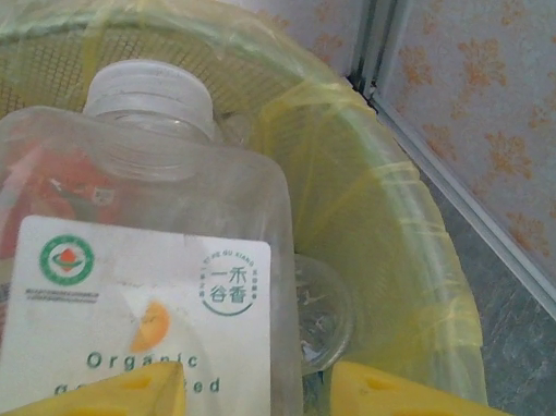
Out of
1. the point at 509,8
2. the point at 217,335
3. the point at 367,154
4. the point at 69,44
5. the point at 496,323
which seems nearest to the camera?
the point at 217,335

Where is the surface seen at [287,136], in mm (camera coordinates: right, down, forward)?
(4, -30, 184)

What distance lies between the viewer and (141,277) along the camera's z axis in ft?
0.39

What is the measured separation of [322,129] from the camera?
0.16 meters

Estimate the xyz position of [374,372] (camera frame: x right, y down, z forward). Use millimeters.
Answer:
(19, 33, 84)

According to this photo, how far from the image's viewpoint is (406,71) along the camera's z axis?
506 mm

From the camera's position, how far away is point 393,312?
0.473 ft

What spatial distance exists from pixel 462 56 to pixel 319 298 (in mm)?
323

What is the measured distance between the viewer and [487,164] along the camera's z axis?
1.513 ft

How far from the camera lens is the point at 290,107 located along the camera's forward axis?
0.554 ft

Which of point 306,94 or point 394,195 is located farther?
point 306,94

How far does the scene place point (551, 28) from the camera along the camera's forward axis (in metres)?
0.33

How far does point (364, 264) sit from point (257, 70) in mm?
89

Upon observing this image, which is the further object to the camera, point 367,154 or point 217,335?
point 367,154

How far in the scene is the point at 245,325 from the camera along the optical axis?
125 mm

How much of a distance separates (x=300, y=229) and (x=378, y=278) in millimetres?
85

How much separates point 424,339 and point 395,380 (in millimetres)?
44
